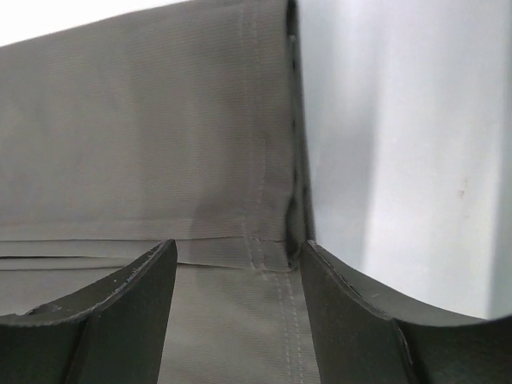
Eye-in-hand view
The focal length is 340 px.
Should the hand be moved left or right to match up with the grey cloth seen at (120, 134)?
Left

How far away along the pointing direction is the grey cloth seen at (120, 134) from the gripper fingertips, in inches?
Roughly 2.5 in

